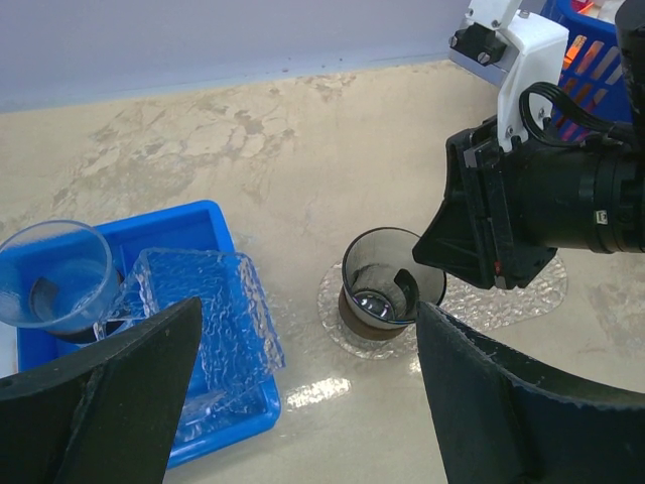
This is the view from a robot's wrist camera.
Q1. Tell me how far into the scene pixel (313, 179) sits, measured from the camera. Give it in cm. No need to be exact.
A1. 48 cm.

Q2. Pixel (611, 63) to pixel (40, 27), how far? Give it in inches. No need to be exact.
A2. 24 in.

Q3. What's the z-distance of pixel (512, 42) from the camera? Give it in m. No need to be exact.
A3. 0.19 m.

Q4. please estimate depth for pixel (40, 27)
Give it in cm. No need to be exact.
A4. 45 cm.

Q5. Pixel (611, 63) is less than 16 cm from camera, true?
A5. No.

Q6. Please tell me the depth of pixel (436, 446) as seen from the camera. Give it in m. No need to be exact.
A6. 0.35 m.

